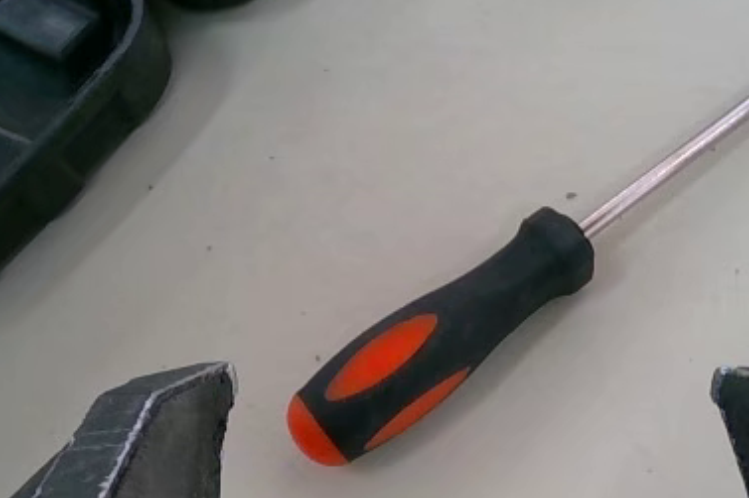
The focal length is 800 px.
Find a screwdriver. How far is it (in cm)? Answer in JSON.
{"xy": [398, 372], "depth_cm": 19.2}
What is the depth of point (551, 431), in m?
0.20
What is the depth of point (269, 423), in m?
0.22
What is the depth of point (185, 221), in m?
0.25
